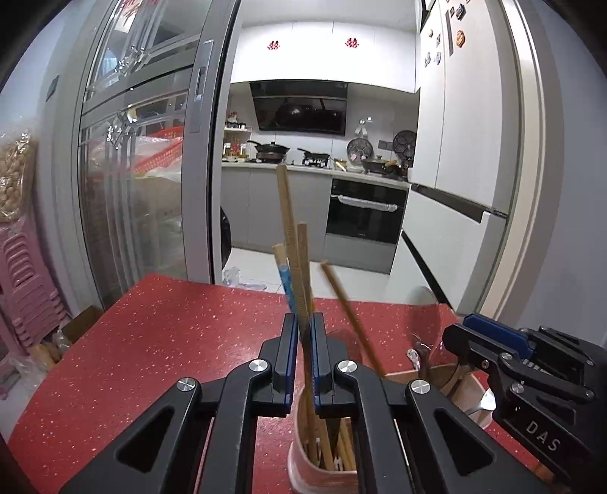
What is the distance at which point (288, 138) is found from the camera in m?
2.043

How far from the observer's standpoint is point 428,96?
0.810 meters

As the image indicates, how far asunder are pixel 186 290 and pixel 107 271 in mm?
504

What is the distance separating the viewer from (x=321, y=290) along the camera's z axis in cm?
159.9

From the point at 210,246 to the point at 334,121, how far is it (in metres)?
1.905

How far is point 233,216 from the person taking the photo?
1983mm

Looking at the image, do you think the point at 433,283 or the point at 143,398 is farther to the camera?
the point at 433,283

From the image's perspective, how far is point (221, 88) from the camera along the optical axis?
36.2cm

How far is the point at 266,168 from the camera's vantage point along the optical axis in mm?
1781

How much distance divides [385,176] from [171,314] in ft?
5.572

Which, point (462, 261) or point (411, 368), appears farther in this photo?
point (462, 261)

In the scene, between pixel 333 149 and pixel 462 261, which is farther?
pixel 333 149

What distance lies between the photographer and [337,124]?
1881 mm

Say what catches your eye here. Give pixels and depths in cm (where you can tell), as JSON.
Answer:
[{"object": "red speckled table", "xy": [152, 342], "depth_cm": 30.4}, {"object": "white fridge", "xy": [455, 190], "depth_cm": 59.2}, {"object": "glass sliding door", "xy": [152, 171]}, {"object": "long wooden chopstick", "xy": [288, 236]}, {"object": "pink utensil holder", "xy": [315, 471]}]

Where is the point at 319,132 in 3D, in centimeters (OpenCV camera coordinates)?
(14.1, -116.2, 195.9)

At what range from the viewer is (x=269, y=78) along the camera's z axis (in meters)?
1.540

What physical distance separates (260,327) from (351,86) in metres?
2.028

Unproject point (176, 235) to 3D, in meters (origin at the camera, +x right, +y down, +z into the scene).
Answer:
(-0.363, -0.061, 0.588)
